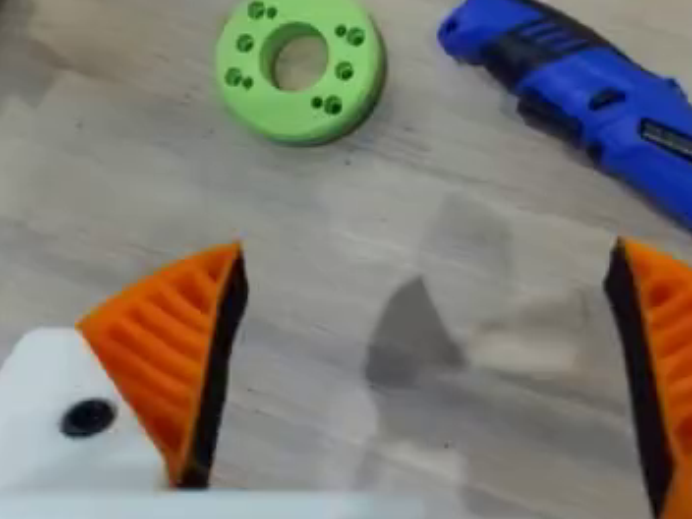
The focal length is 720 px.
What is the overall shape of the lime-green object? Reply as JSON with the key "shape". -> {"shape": "ring"}
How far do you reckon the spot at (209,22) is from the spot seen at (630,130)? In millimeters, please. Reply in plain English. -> The spot seen at (630,130) lies at a distance from the spot at (209,22) of about 242 mm.
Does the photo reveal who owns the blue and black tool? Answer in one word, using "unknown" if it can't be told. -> Unknown
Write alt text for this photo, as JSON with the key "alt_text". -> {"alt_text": "A gripper's open orange and black fingers above a wooden surface, with a green piece with holes and a blue and black tool lying beyond them."}
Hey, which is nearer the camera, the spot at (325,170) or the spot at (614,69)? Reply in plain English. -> Between the spot at (325,170) and the spot at (614,69), the lens is nearest to the spot at (614,69).
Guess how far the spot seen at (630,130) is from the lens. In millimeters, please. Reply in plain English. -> The distance between the lens and the spot seen at (630,130) is 318 mm.
